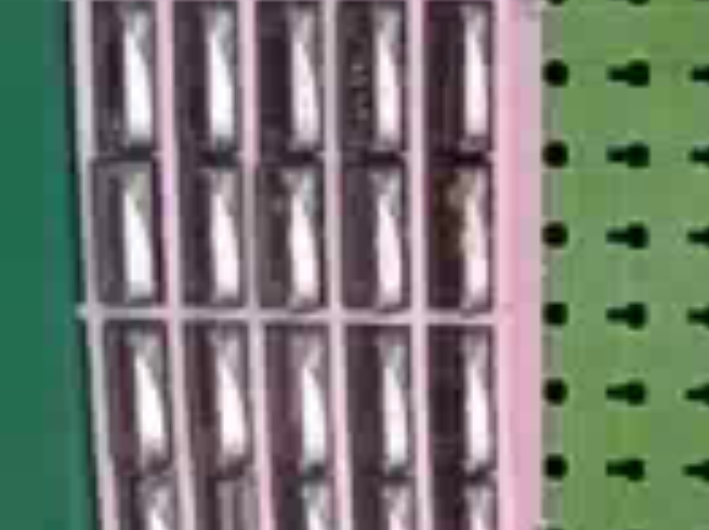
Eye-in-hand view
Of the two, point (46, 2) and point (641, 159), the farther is point (641, 159).
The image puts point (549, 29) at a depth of 698mm.
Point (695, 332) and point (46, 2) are 406mm apart.
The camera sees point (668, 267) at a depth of 700mm.
